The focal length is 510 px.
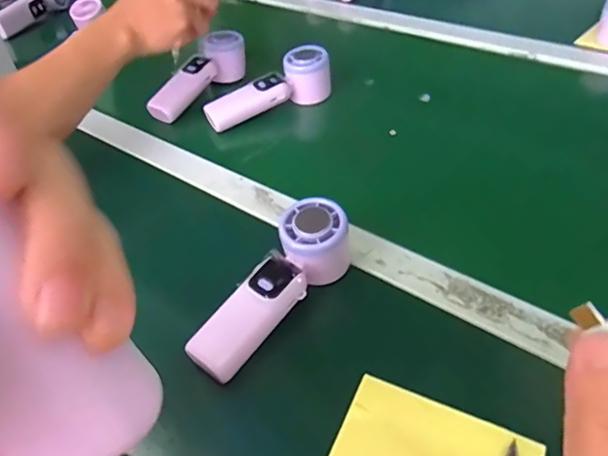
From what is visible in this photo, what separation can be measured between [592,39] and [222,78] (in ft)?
1.65

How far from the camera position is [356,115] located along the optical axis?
2.148 feet

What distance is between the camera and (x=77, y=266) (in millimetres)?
104

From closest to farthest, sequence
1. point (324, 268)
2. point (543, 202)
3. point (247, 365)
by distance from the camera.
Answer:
point (247, 365) < point (324, 268) < point (543, 202)

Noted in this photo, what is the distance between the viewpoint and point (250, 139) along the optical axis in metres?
0.66

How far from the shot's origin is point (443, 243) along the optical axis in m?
0.62

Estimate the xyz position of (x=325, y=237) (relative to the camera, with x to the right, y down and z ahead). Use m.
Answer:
(0.017, 0.008, 0.407)

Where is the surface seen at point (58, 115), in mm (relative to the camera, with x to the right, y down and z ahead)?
(-244, -112, 491)

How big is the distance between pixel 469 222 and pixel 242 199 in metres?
0.27

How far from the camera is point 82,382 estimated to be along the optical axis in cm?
11.2

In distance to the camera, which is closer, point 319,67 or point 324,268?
point 324,268

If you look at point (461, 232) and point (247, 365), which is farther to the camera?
point (461, 232)

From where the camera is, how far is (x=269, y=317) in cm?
39.1

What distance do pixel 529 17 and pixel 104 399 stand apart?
3.247ft

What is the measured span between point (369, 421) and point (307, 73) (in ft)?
1.43

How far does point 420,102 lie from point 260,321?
15.64 inches

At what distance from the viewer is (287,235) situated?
42.5 cm

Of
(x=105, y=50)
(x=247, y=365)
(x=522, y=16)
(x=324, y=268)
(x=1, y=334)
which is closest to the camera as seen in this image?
(x=1, y=334)

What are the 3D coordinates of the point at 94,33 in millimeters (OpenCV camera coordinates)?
(-223, -208, 531)

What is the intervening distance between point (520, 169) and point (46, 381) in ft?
1.96

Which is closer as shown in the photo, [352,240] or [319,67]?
[352,240]

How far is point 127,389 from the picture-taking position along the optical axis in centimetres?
12.2

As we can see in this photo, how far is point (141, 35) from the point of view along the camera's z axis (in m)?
0.55
